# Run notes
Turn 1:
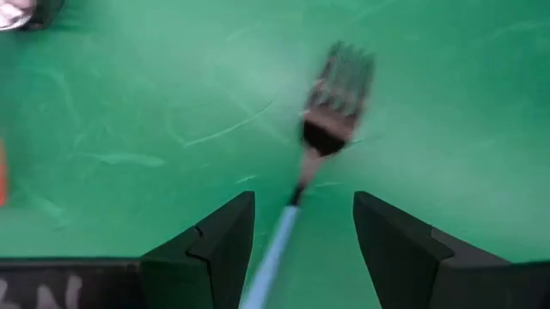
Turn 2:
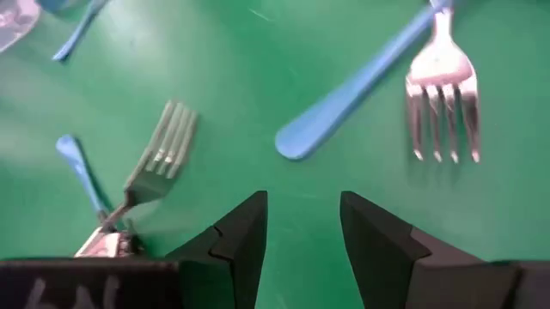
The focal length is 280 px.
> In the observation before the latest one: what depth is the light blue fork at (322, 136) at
The depth of the light blue fork at (322, 136) is 0.150 m.
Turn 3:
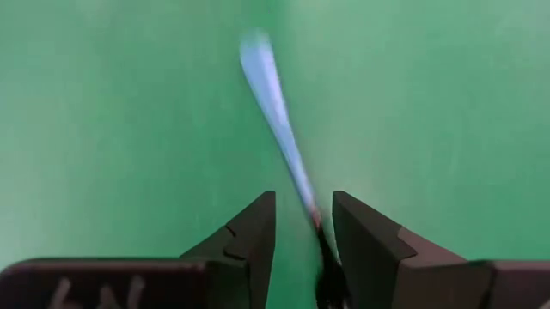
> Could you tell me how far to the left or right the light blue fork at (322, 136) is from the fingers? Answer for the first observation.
Measured sideways from the fingers, the position of the light blue fork at (322, 136) is 0.013 m right.
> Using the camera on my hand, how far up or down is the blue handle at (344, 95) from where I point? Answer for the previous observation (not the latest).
In the gripper's frame, the blue handle at (344, 95) sits relative to its pointing line, up or down, at 0.033 m up.
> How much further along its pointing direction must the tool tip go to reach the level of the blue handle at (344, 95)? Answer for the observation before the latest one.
The forward offset of the blue handle at (344, 95) from the gripper's fingertips along the approach axis is 0.053 m.
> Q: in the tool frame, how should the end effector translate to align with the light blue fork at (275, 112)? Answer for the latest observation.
Depth aside, aligning with the light blue fork at (275, 112) needs a move of 0.013 m left and 0.025 m up.
